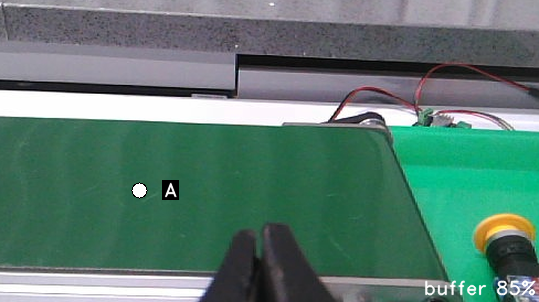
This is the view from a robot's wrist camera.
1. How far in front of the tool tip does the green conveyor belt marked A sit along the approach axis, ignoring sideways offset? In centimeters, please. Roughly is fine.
The green conveyor belt marked A: 18 cm.
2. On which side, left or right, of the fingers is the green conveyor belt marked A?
Left for the green conveyor belt marked A.
